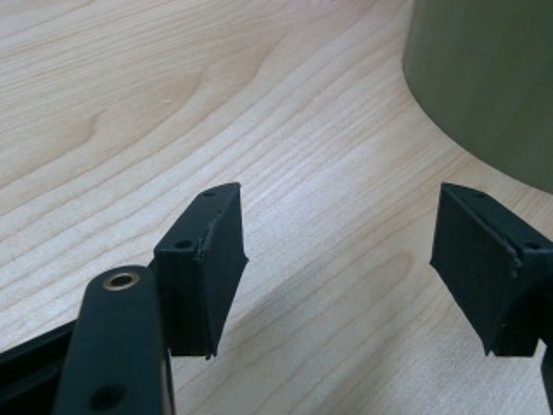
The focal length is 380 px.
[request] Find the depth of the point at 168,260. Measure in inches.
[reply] about 2.9 inches
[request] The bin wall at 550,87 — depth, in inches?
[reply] about 4.7 inches
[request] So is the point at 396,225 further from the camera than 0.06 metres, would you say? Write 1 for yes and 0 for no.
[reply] 1
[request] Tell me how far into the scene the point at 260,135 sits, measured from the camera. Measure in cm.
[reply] about 16.1 centimetres
